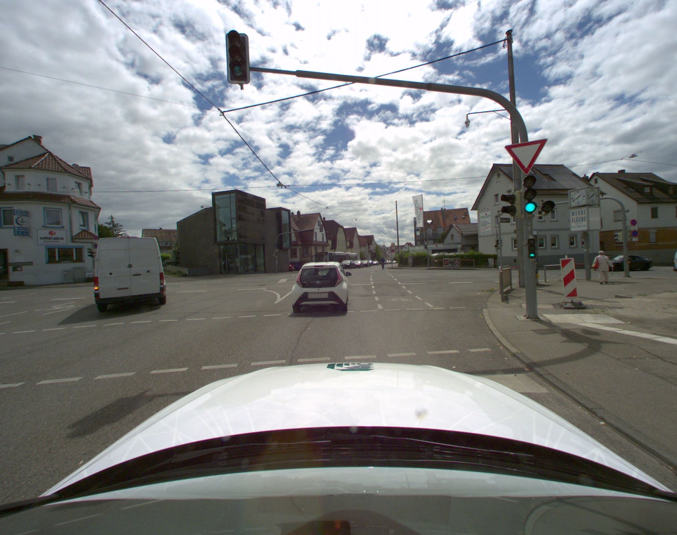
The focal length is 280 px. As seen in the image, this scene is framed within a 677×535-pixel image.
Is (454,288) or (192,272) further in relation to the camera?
(192,272)

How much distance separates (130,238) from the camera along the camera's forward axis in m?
9.52

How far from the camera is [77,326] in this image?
7993 millimetres

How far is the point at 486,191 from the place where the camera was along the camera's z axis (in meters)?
37.4

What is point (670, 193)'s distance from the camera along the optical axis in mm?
33584

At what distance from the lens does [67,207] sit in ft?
87.0

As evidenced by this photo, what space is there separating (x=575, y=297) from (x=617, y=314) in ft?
10.2

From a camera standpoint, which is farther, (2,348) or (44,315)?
(44,315)

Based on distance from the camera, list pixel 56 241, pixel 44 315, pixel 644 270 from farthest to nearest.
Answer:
pixel 56 241 > pixel 644 270 > pixel 44 315

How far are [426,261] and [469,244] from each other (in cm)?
1219

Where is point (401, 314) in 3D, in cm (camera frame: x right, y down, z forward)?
(177, 128, 778)

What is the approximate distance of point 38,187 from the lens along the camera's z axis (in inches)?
1005

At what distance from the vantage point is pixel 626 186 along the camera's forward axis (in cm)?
3422

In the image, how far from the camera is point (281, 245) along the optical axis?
42.3 metres

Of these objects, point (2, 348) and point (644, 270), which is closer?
point (2, 348)

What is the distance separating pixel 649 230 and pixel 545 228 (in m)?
14.3

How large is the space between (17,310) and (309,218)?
1807 inches

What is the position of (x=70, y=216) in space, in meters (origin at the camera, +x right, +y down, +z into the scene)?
(-24.86, -4.73, 26.63)

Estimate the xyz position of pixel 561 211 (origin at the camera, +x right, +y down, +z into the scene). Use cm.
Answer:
(2525, -623, 3094)

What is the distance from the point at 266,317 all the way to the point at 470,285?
11643mm

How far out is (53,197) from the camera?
25.9 metres

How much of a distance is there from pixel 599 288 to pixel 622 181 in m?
37.2

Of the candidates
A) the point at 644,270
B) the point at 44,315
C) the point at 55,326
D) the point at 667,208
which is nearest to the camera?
the point at 55,326
